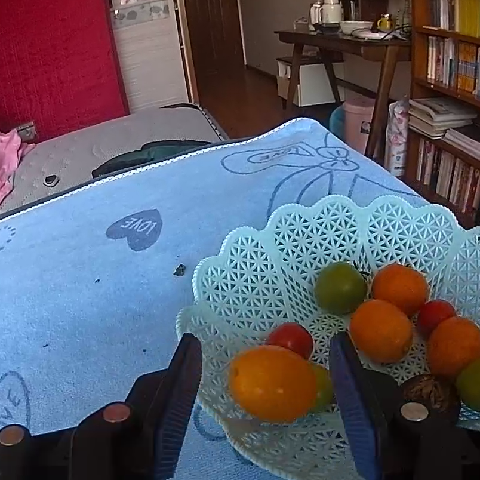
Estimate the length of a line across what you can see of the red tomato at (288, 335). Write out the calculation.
Real span ≈ 2.4 cm
Endpoints: (273, 330), (313, 345)
Apparent span = √((313 - 273)² + (345 - 330)²) = 43 px
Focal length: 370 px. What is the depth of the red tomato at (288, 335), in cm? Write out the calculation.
Distance = focal length · real span / apparent span = 370 · 2.4 / 43 = 20.7 cm
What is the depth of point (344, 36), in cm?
163.2
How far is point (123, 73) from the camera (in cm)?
275.2
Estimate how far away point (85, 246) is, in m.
0.352
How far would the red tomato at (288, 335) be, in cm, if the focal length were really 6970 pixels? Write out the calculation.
Distance = focal length · real span / apparent span = 6970 · 2.4 / 43 = 389.0 cm
